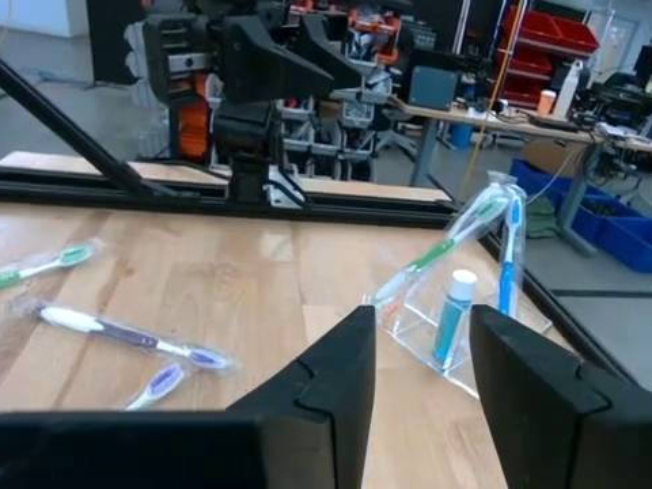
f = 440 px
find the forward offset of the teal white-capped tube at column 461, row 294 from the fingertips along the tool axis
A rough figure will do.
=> Approx. 10 inches
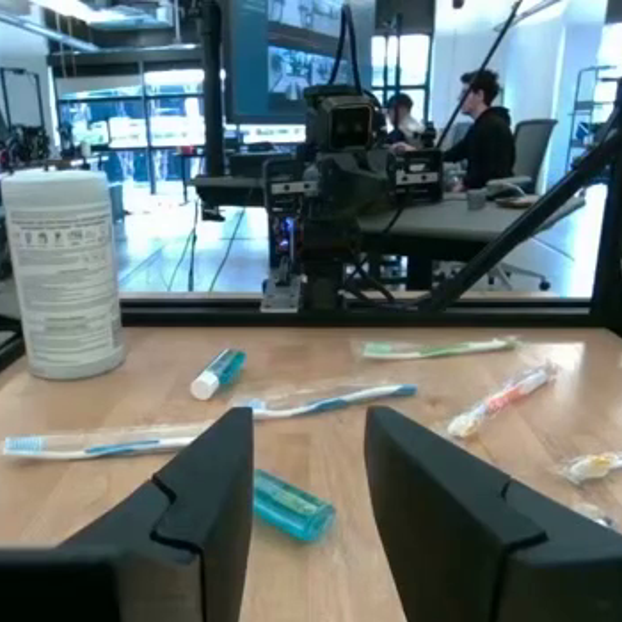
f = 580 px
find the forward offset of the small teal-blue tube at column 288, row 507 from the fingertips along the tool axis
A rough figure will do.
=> Approx. 8 inches
